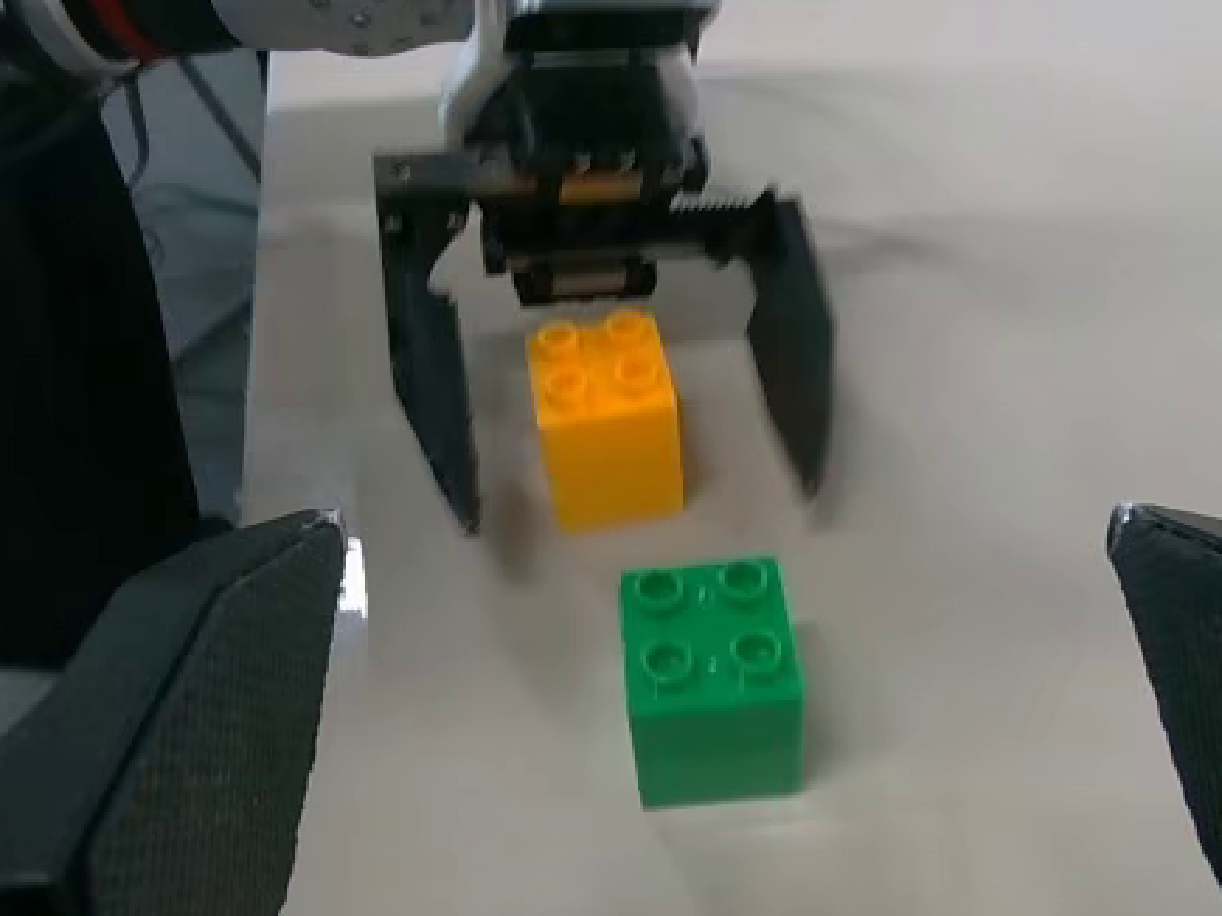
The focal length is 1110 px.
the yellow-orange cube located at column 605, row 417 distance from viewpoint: 23.4 cm
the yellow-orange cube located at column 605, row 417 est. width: 3.0 cm
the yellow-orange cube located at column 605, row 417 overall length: 4.7 cm
